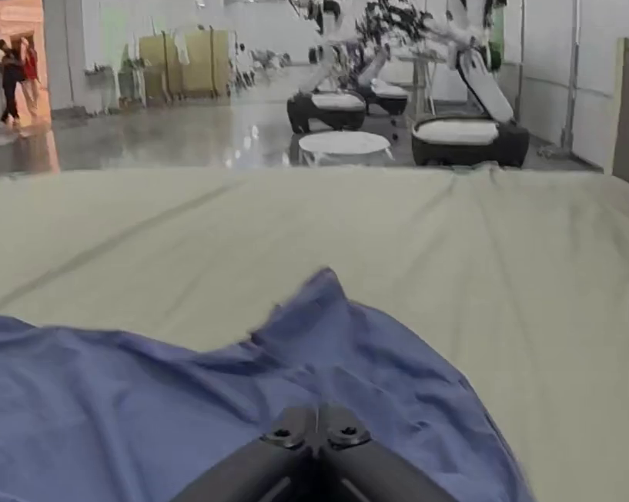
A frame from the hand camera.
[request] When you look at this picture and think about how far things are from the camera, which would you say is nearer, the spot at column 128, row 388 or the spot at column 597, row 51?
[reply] The spot at column 128, row 388 is the nearer one.
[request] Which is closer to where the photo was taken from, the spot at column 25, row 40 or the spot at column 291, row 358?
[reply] It looks like the spot at column 291, row 358 is nearer.
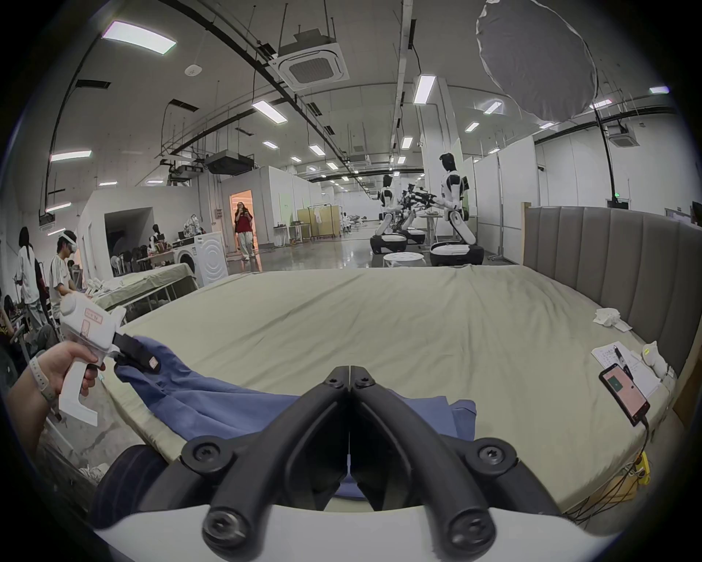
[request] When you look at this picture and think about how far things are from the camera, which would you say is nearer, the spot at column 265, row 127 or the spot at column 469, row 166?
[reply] The spot at column 469, row 166 is the nearer one.
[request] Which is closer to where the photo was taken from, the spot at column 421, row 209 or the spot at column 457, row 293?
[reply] It looks like the spot at column 457, row 293 is nearer.
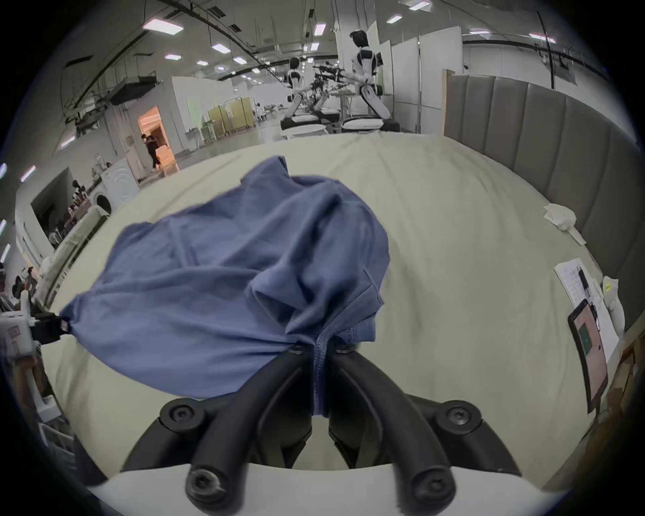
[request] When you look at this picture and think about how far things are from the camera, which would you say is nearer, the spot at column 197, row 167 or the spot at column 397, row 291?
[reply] The spot at column 397, row 291 is the nearer one.
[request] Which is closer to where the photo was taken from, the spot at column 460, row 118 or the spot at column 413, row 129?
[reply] It looks like the spot at column 460, row 118 is nearer.
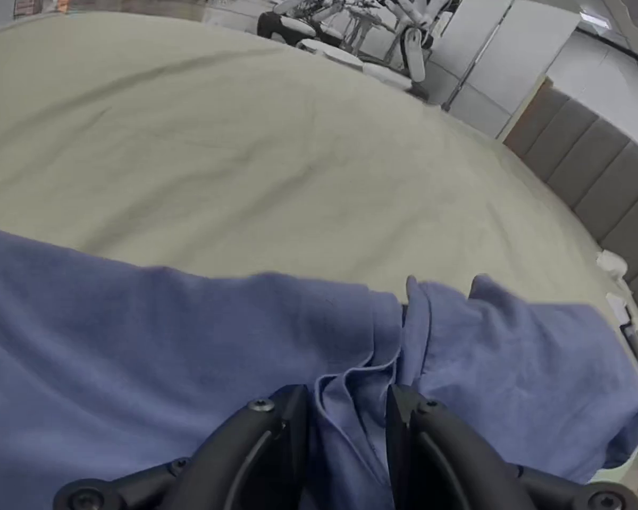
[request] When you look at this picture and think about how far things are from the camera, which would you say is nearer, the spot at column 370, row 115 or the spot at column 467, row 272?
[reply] The spot at column 467, row 272 is the nearer one.
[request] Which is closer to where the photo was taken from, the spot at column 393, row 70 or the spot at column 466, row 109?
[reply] It looks like the spot at column 393, row 70 is nearer.
